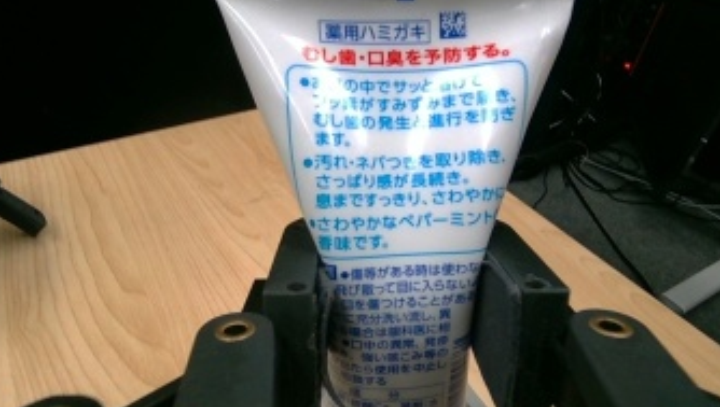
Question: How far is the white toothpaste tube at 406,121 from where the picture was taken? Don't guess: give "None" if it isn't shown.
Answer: Roughly 7.7 cm

